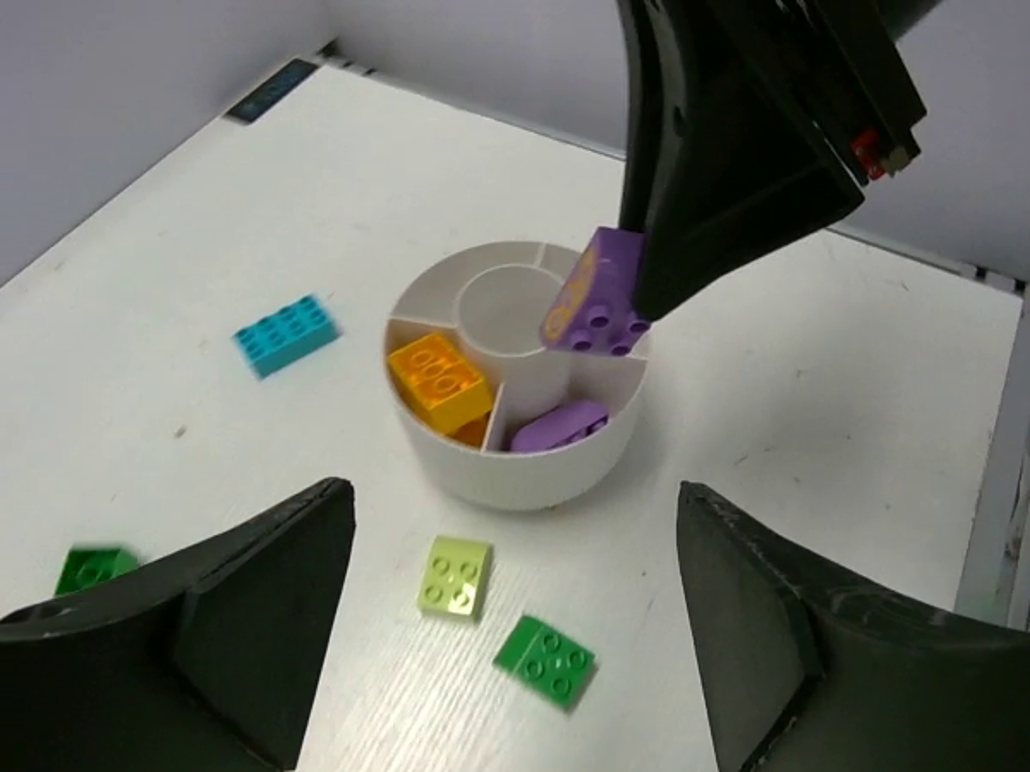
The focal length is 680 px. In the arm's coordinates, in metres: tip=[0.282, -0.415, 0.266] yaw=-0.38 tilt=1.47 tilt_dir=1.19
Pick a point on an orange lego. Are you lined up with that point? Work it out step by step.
Orange lego: pixel (440, 381)
Spot straight below the gripper: (529, 710)
Error right in the picture ≈ -0.046 m
Error up in the picture ≈ 0.139 m
Picture right, in the arm's axes = (cos(yaw), sin(yaw)) = (cos(-0.38), sin(-0.38)) = (0.929, -0.371)
Picture up, in the arm's axes = (-sin(yaw), cos(yaw)) = (0.371, 0.929)
Move = error right * picture right + error up * picture up = -0.046 * (0.929, -0.371) + 0.139 * (0.371, 0.929) = (0.009, 0.146) m
New position = tip + move = (0.282, -0.415) + (0.009, 0.146) = (0.291, -0.269) m
Length of the move = sqrt(0.009^2 + 0.146^2) = 0.146 m
Lined up (within 0.02 m)? 0.146 >= 0.02, so no
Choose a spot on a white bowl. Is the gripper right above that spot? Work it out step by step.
White bowl: pixel (517, 484)
Spot straight below the gripper: (529, 710)
Error right in the picture ≈ -0.006 m
Error up in the picture ≈ 0.102 m
Picture right, in the arm's axes = (cos(yaw), sin(yaw)) = (cos(-0.38), sin(-0.38)) = (0.929, -0.371)
Picture up, in the arm's axes = (-sin(yaw), cos(yaw)) = (0.371, 0.929)
Move = error right * picture right + error up * picture up = -0.006 * (0.929, -0.371) + 0.102 * (0.371, 0.929) = (0.032, 0.097) m
New position = tip + move = (0.282, -0.415) + (0.032, 0.097) = (0.314, -0.318) m
Length of the move = sqrt(0.032^2 + 0.097^2) = 0.102 m
Lined up (within 0.02 m)? 0.102 >= 0.02, so no
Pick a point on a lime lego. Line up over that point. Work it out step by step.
Lime lego: pixel (455, 573)
Spot straight below the gripper: (529, 710)
Error right in the picture ≈ -0.042 m
Error up in the picture ≈ 0.068 m
Picture right, in the arm's axes = (cos(yaw), sin(yaw)) = (cos(-0.38), sin(-0.38)) = (0.929, -0.371)
Picture up, in the arm's axes = (-sin(yaw), cos(yaw)) = (0.371, 0.929)
Move = error right * picture right + error up * picture up = -0.042 * (0.929, -0.371) + 0.068 * (0.371, 0.929) = (-0.014, 0.079) m
New position = tip + move = (0.282, -0.415) + (-0.014, 0.079) = (0.268, -0.336) m
Length of the move = sqrt((-0.014)^2 + 0.079^2) = 0.080 m
Already lined up (within 0.02 m)? 0.080 >= 0.02, so no
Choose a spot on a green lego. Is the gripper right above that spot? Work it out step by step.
Green lego: pixel (546, 661)
Spot straight below the gripper: (529, 710)
Error right in the picture ≈ 0.009 m
Error up in the picture ≈ 0.022 m
Picture right, in the arm's axes = (cos(yaw), sin(yaw)) = (cos(-0.38), sin(-0.38)) = (0.929, -0.371)
Picture up, in the arm's axes = (-sin(yaw), cos(yaw)) = (0.371, 0.929)
Move = error right * picture right + error up * picture up = 0.009 * (0.929, -0.371) + 0.022 * (0.371, 0.929) = (0.017, 0.017) m
New position = tip + move = (0.282, -0.415) + (0.017, 0.017) = (0.299, -0.398) m
Length of the move = sqrt(0.017^2 + 0.017^2) = 0.024 m
Lined up (within 0.02 m)? 0.024 >= 0.02, so no
